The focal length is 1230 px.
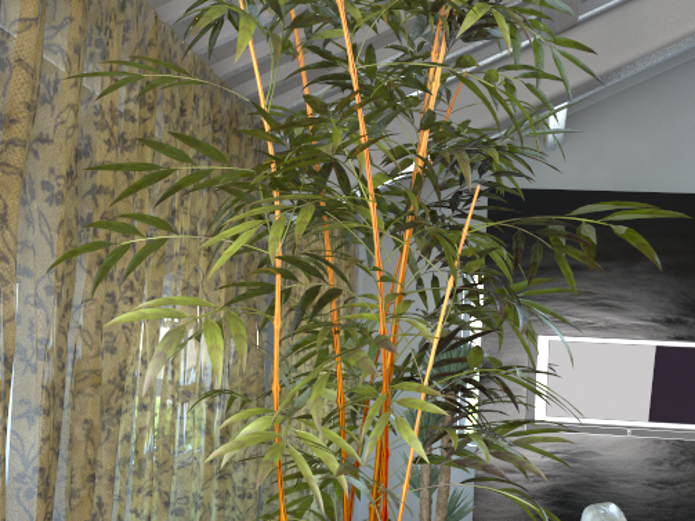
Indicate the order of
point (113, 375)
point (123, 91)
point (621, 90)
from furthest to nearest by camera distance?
point (113, 375)
point (621, 90)
point (123, 91)

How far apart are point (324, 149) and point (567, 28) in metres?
4.93

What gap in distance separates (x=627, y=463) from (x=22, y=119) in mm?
6951

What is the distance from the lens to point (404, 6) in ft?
8.18

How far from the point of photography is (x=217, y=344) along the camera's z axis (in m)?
2.22

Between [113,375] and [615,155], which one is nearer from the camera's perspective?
[615,155]

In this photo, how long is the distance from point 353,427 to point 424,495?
4106 millimetres

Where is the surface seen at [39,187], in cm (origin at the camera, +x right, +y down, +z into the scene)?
(-191, -45, 761)

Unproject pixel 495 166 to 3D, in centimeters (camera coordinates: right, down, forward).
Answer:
(33, -21, 272)

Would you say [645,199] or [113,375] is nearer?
[645,199]

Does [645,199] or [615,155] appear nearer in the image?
[645,199]

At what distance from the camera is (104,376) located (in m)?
9.85

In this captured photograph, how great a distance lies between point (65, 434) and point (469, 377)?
210 inches

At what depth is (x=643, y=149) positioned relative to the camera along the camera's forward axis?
32.2ft

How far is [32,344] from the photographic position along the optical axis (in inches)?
284

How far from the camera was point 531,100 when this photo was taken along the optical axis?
6.68 metres

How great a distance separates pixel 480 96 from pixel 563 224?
0.33 m

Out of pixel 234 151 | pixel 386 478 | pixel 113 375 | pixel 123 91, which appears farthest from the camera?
pixel 234 151

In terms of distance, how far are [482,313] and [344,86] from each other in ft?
1.94

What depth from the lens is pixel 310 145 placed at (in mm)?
2382

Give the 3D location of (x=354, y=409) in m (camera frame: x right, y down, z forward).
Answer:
(0.02, 0.33, 2.74)

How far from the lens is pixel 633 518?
25.9 ft

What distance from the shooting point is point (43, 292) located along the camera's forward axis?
726 cm
